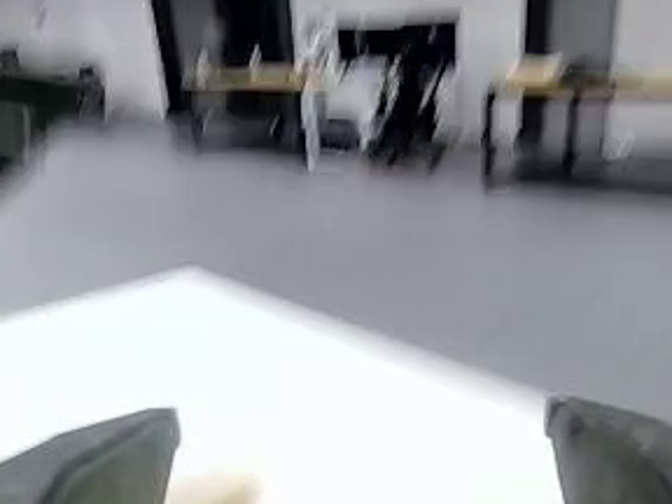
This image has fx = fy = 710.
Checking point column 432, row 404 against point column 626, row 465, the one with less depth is point column 626, row 465.
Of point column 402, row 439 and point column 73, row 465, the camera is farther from point column 402, row 439.
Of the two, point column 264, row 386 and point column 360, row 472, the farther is point column 264, row 386.
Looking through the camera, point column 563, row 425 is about 93 millimetres away.
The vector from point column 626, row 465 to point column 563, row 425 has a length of 19 millimetres.
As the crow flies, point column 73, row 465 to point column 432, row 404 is 431 millimetres.
